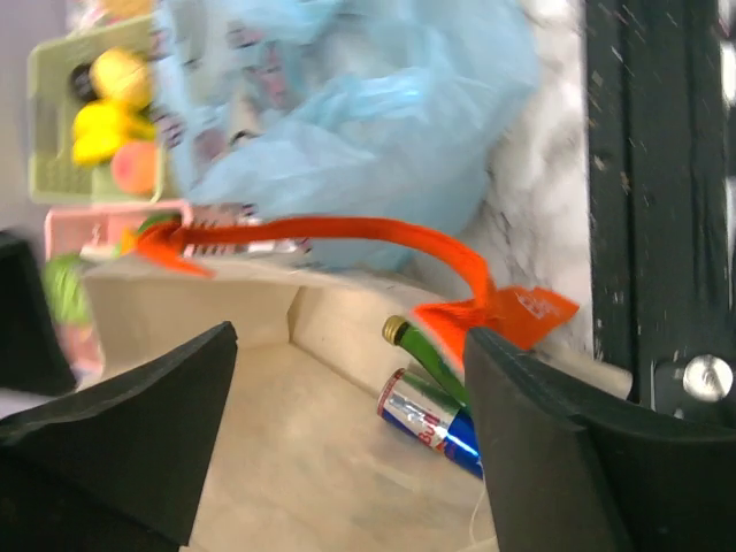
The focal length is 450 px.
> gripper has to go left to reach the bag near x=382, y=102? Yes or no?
No.
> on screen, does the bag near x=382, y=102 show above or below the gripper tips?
Above.
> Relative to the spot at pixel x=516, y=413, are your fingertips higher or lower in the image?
Higher.
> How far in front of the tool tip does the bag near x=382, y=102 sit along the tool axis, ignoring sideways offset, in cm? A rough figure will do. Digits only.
19
